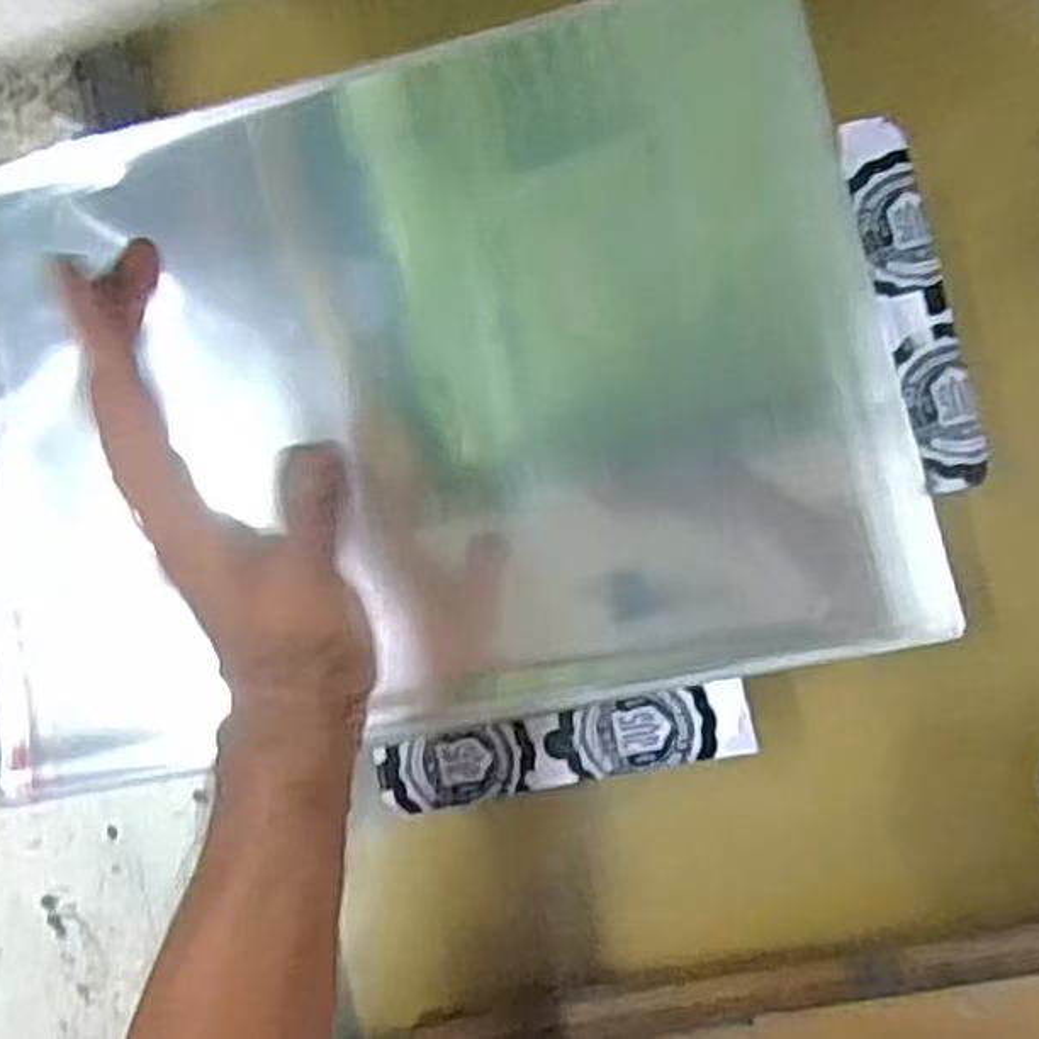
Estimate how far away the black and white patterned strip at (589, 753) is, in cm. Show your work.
Edges: (377, 782), (751, 715)
Physical size ≈ 16.2 cm
Size in the image = √((751 - 377)² + (782 - 715)²) = 380 px
Focal length ≈ 1120 px
Distance from the camera = focal length · physical size / size in the image = 1120 · 16.2 / 380 = 47.7 cm
